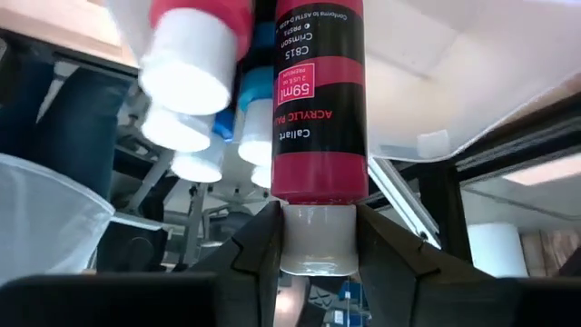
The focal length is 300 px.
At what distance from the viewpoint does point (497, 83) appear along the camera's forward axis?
224 millimetres

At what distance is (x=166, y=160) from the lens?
1.250 metres

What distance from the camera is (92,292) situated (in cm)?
3.5

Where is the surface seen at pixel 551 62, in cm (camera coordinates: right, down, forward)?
(17.9, -7.1, 20.2)

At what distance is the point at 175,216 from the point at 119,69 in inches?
102.87

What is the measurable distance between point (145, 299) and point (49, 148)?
835 mm

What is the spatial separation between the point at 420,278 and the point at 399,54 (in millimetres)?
185

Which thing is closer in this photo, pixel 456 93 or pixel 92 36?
pixel 92 36

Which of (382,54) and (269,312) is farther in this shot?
(382,54)

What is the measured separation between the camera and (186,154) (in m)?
0.134

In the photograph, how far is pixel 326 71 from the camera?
3.79 inches

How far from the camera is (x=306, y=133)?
0.306 feet

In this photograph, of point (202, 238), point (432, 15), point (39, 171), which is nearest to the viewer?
point (432, 15)

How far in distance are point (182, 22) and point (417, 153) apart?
0.961 ft

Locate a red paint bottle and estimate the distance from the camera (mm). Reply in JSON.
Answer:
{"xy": [317, 100], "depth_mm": 95}

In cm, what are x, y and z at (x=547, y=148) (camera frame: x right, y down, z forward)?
(23.2, -1.5, 26.6)

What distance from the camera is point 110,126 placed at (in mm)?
798

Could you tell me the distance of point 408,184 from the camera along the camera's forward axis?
1.160 ft
